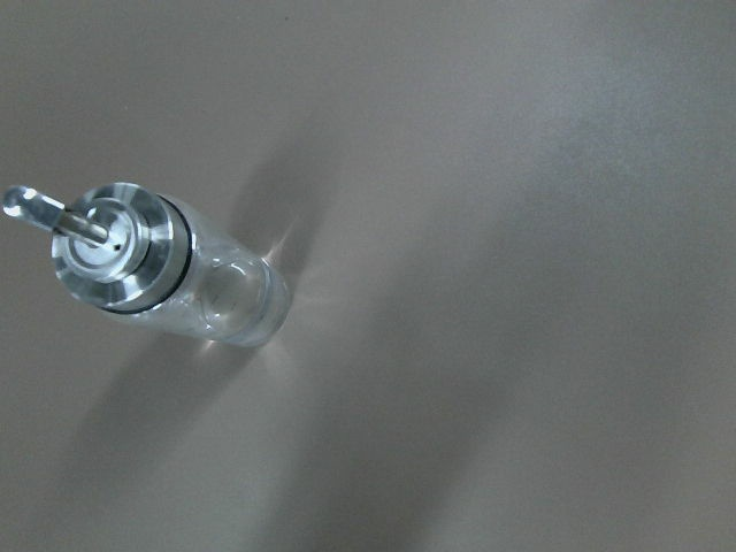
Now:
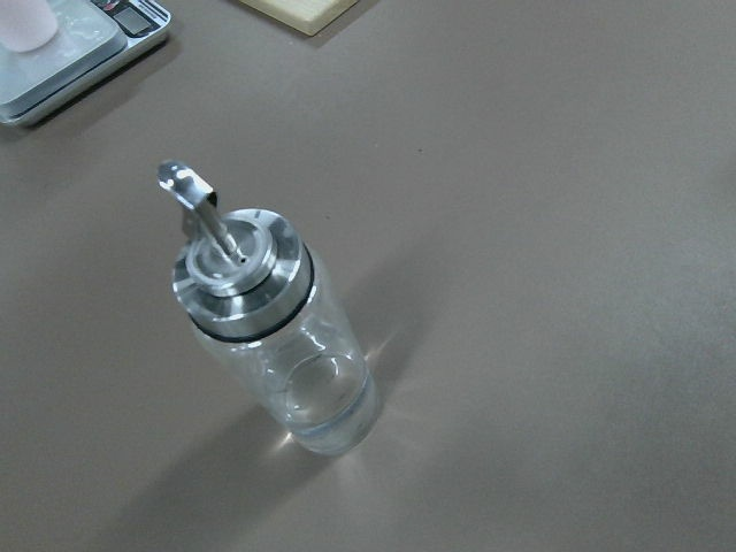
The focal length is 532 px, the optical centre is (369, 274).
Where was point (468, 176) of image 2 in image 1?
[340, 45]
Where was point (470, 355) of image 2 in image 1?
[364, 236]
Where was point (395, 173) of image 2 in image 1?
[264, 49]
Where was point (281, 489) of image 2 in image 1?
[217, 381]
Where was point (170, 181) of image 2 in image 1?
[17, 207]
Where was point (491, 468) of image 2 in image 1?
[391, 332]
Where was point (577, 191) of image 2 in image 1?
[449, 50]
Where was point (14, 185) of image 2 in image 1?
out of view
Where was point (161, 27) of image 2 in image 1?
out of view
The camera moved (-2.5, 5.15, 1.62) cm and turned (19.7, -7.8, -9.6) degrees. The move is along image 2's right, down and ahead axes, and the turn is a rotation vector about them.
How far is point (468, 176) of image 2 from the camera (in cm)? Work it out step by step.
In image 1: (340, 45)
Lens distortion: small
With the camera's turn undone = (340, 45) rotated by (-19.7, 7.8, 9.6) degrees = (433, 244)
Disparity in y = 244 - 176 = 68 px
Pixels from centre = 244 - 274 = -30 px
Depth = (focal length * move down - pixels from centre * move ahead) / disparity = (532 * 5.15 - (-30) * 1.62) / 68 = (2739.8 - (-48.6)) / 68 = 2788.4 / 68 = 41.0 cm
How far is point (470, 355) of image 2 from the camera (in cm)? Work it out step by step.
In image 1: (364, 236)
Lens distortion: small
With the camera's turn undone = (364, 236) rotated by (-19.7, 7.8, 9.6) degrees = (429, 429)
Disparity in y = 429 - 355 = 74 px
Pixels from centre = 429 - 274 = 155 px
Depth = (focal length * move down - pixels from centre * move ahead) / disparity = (532 * 5.15 - 155 * 1.62) / 74 = (2739.8 - 251.1) / 74 = 2488.7 / 74 = 33.6 cm
